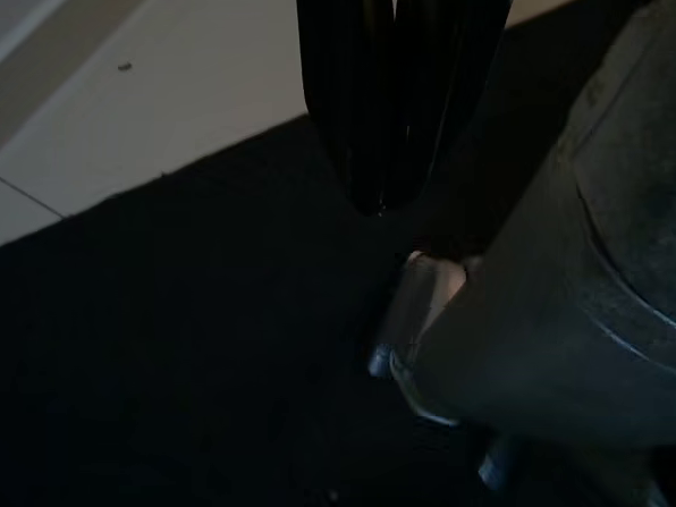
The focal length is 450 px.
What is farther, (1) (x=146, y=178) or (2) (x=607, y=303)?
(1) (x=146, y=178)

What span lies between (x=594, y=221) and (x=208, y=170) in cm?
52.7

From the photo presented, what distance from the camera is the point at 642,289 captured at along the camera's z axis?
101mm

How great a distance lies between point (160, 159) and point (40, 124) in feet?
0.537

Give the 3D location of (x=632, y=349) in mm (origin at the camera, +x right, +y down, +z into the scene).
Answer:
(73, 24, 108)

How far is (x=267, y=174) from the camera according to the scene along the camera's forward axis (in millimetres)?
576

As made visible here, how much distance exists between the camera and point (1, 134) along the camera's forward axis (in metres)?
0.564

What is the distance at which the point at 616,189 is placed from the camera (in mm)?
104

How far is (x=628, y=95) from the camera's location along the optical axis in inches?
3.71

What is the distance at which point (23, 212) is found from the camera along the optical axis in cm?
53.5

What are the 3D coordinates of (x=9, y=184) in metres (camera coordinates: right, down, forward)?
(-0.405, -0.086, 0.547)

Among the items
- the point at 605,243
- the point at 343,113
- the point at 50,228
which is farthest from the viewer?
the point at 50,228

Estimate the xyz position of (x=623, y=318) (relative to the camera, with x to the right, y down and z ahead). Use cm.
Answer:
(6.9, 1.6, 10.5)

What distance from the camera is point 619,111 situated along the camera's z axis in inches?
3.88

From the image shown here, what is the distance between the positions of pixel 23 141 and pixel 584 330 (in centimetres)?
66.8

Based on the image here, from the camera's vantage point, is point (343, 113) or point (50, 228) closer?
point (343, 113)

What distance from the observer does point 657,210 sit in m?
0.095

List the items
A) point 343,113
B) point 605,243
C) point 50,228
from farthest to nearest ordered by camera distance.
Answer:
point 50,228, point 605,243, point 343,113

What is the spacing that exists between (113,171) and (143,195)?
5.5 centimetres

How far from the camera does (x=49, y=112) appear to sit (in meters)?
0.581

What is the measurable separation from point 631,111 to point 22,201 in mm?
633
